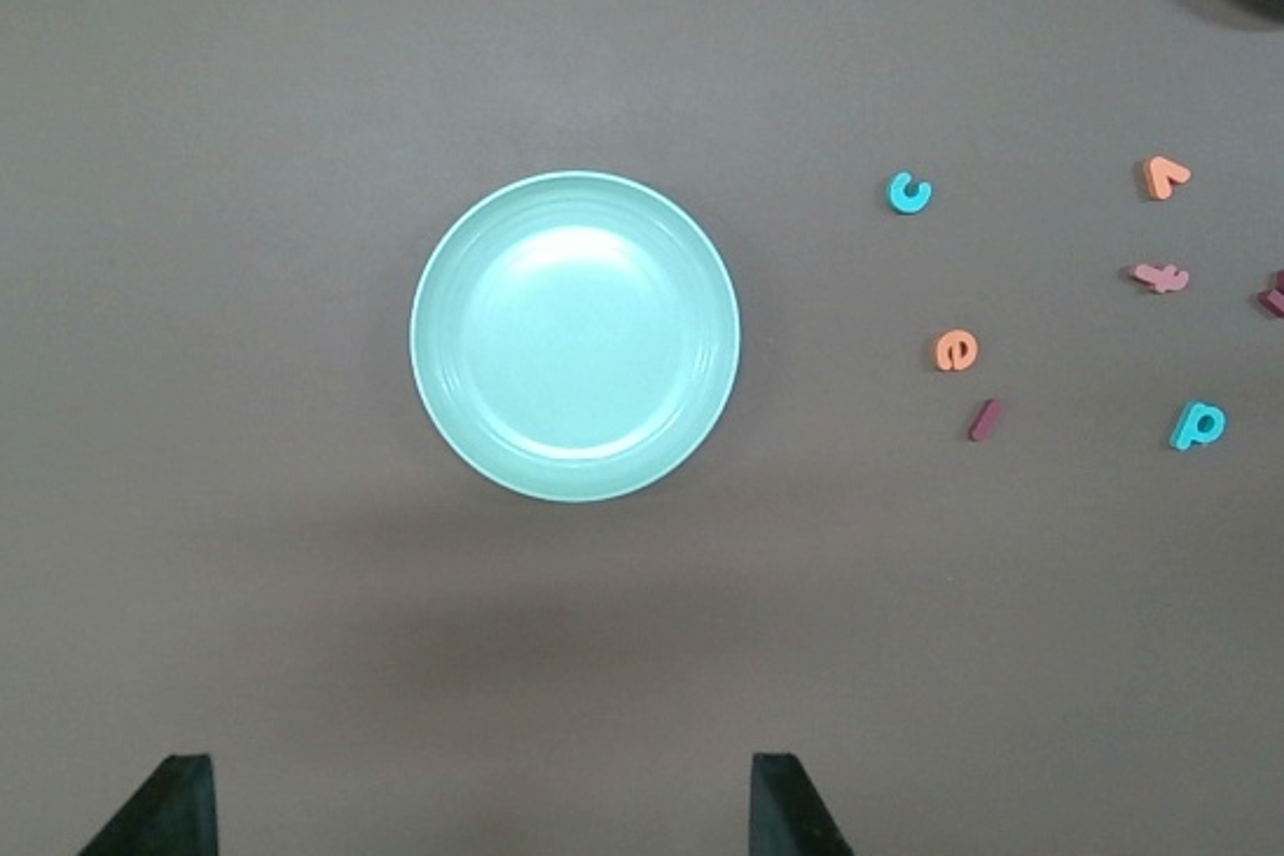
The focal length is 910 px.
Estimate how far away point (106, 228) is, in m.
0.555
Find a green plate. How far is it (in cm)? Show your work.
Location: (574, 316)
Endpoints: (575, 171), (575, 501)
Apparent size = 501 - 171 = 330 px
Real size ~ 19.7 cm
Distance = focal length * real size / apparent size = 910 * 19.7 / 330 = 54.3 cm
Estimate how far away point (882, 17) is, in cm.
53.6
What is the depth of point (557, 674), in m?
0.597
